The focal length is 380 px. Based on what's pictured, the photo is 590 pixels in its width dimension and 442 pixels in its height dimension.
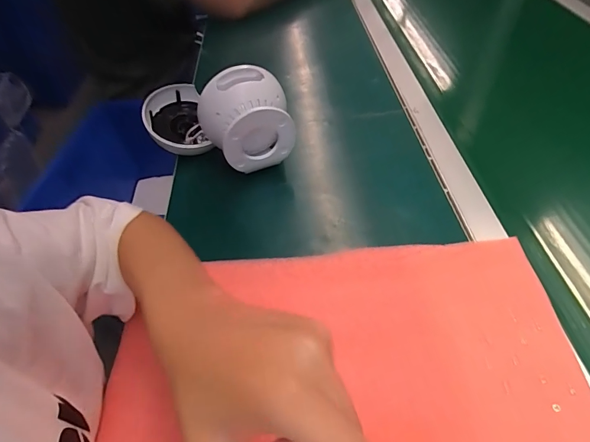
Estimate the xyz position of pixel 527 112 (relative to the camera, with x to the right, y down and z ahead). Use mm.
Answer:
(840, -392, 1361)

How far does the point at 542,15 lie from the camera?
3.574ft

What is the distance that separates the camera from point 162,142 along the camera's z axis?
0.510 metres

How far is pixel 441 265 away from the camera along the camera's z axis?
1.244ft

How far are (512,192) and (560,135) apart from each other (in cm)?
28.7

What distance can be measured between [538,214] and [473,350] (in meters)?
1.443

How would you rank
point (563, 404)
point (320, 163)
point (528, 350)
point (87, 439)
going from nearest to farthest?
1. point (87, 439)
2. point (563, 404)
3. point (528, 350)
4. point (320, 163)

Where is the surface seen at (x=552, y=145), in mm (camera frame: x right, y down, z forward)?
(921, -270, 1346)

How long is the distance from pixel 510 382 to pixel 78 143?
1274 mm

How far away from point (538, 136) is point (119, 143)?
1423 millimetres

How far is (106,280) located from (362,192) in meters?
0.363

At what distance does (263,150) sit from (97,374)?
0.310m

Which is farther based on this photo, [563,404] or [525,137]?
[525,137]

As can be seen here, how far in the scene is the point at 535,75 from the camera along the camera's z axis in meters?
1.262

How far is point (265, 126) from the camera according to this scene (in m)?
0.447

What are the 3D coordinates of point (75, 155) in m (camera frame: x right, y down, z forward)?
(-0.698, -0.209, 1.196)

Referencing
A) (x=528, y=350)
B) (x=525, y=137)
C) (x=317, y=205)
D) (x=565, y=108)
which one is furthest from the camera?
(x=525, y=137)

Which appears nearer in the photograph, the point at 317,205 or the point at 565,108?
the point at 317,205

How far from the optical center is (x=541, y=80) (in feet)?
4.154

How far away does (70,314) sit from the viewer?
0.843ft

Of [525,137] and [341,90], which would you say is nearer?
[341,90]

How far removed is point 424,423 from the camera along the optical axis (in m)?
0.300

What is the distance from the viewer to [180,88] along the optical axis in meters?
0.548
